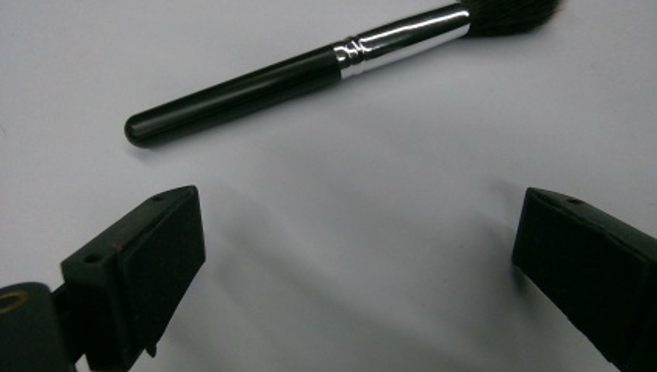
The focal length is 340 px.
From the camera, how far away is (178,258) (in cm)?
7.3

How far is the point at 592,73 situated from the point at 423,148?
66 millimetres

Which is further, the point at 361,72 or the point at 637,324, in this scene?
the point at 361,72

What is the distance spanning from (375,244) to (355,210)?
0.012 m

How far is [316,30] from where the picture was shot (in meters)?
0.129

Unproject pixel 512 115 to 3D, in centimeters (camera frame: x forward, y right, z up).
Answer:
(11.3, 6.2, 2.4)

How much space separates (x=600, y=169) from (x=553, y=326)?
51 millimetres

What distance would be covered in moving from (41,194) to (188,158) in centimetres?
5.2

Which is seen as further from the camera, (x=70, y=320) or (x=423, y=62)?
(x=423, y=62)

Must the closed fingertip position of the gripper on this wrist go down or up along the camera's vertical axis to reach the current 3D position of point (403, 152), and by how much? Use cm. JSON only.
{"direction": "up", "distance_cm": 1.7}

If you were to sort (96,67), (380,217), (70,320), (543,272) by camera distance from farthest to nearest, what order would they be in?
(96,67), (380,217), (543,272), (70,320)

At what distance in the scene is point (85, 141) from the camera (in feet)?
0.394

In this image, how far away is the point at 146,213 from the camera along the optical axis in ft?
0.224

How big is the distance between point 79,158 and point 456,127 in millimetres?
131

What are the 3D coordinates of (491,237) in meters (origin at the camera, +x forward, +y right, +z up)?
(0.101, 0.049, -0.016)

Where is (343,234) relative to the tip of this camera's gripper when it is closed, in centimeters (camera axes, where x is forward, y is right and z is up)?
(-0.9, -0.4, -0.9)

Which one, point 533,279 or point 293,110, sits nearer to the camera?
point 533,279

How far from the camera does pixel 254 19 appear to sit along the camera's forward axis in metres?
0.132

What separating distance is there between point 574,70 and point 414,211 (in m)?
0.077

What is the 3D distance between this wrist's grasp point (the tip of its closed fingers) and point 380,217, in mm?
11

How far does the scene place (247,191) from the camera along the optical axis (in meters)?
0.110

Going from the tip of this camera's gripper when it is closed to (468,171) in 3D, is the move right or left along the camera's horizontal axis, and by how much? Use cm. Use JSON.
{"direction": "right", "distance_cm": 3.6}

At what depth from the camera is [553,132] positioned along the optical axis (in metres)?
0.110

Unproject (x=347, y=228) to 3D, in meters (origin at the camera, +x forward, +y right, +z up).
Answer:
(0.104, 0.006, -0.013)

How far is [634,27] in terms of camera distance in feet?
0.396

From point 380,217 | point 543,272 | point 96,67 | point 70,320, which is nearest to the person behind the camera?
point 70,320

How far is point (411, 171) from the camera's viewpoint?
0.109 meters
